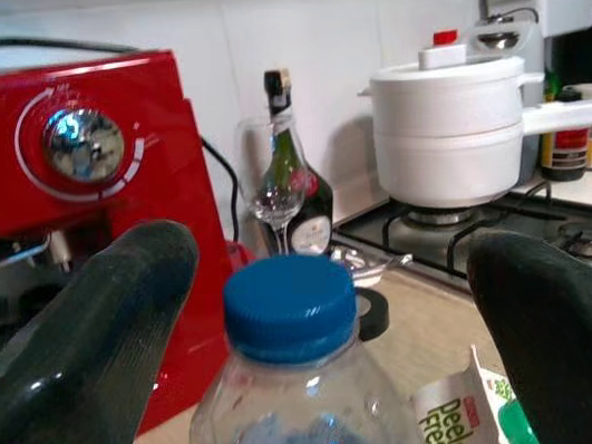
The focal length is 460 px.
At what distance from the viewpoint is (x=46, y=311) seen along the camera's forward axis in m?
0.06

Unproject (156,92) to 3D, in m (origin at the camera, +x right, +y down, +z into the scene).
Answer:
(-0.096, -0.090, 0.308)

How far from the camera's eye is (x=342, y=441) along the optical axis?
0.10 metres

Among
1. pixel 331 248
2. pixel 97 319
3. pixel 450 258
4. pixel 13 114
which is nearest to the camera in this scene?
pixel 97 319

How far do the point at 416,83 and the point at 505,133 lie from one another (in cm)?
12.5

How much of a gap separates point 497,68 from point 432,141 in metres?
0.11

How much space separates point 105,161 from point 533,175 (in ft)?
2.29

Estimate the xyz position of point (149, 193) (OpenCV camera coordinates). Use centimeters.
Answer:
(-10.6, -2.0, 32.6)

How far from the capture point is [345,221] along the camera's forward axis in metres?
0.67

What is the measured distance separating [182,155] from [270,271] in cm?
25.0

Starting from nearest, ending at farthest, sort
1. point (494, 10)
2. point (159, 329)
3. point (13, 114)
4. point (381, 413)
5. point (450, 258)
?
point (159, 329)
point (381, 413)
point (13, 114)
point (450, 258)
point (494, 10)

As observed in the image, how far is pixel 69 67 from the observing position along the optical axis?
28.0 centimetres

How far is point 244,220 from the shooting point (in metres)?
0.57

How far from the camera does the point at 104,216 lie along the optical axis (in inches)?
12.55

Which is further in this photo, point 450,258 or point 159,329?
point 450,258

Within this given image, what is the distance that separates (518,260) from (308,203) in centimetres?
46.1

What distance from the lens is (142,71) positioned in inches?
11.82

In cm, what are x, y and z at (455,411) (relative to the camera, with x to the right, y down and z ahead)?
(7.5, 8.9, 21.6)

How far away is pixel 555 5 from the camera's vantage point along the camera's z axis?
79.7 centimetres

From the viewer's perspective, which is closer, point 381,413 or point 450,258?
point 381,413

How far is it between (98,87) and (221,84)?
303 millimetres

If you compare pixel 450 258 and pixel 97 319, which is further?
pixel 450 258

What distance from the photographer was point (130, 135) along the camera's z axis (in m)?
0.30
